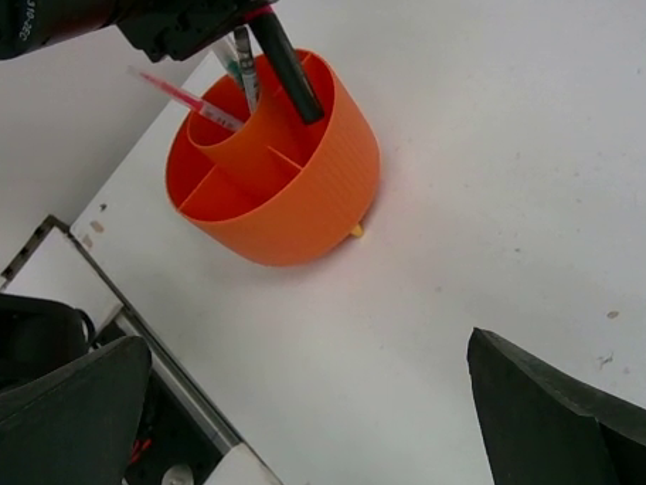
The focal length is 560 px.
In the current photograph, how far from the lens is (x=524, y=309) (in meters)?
0.336

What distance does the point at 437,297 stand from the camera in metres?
0.369

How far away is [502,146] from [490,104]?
0.042 metres

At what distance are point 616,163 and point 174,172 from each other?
302 millimetres

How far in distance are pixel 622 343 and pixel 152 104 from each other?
574 millimetres

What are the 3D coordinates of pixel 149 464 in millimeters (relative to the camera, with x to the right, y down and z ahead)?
(-133, 170, 420)

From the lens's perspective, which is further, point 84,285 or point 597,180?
point 84,285

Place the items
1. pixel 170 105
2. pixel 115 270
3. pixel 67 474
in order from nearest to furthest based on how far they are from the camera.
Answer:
pixel 67 474, pixel 115 270, pixel 170 105

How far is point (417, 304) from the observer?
1.228 ft

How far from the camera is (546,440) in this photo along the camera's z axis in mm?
96

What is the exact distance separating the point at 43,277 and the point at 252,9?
1.471 ft

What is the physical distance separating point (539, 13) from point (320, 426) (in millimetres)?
352

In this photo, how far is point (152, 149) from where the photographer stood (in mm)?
627

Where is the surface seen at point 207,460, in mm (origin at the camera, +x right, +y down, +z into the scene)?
(-84, 157, 397)

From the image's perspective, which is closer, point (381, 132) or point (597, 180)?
point (597, 180)

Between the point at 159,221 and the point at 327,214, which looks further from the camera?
the point at 159,221

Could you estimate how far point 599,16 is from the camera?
0.410m

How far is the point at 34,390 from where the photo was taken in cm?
10.2

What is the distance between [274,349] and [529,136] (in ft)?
0.779

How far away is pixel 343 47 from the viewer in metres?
0.540

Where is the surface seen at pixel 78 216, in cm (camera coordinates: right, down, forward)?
(-29.7, -3.2, 68.3)

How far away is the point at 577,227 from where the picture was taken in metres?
0.344

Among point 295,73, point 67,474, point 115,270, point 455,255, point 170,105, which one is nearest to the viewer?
point 67,474
